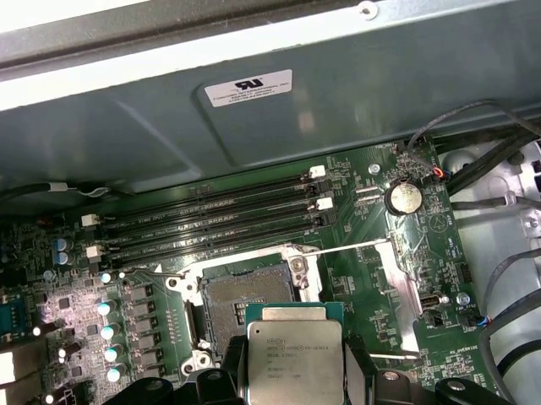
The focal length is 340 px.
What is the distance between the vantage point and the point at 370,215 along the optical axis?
0.220m

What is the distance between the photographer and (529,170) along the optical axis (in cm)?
22.7

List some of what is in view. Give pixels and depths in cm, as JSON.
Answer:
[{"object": "cpu", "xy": [295, 359], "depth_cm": 14.5}, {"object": "motherboard", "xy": [372, 212], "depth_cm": 22.1}]

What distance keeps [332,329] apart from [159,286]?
0.407 feet

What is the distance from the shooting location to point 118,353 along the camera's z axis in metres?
0.212

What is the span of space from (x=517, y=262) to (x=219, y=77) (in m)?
0.234

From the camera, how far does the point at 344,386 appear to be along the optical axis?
142 millimetres

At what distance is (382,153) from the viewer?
224 mm

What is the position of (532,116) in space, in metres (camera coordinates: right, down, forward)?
(0.176, -0.061, 0.222)

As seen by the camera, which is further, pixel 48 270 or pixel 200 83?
pixel 48 270

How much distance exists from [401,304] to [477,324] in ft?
0.148

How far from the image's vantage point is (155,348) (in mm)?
213

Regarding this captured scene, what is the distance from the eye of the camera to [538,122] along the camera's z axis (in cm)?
21.6

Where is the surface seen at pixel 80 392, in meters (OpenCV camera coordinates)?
(-0.121, 0.119, 0.213)

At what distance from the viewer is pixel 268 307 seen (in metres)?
0.155

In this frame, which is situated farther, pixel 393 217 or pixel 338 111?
pixel 393 217

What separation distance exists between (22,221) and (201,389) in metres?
0.201

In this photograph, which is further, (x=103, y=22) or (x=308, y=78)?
(x=308, y=78)
